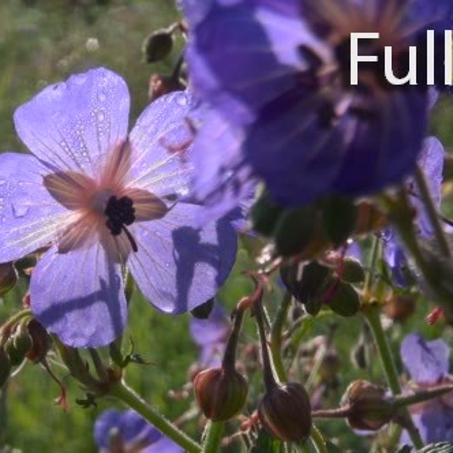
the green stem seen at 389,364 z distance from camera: 277 millimetres.
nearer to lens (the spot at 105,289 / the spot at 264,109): The spot at 264,109.
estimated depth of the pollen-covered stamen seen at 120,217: 238 millimetres.
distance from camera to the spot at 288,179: 174 millimetres.
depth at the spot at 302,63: 184 millimetres.
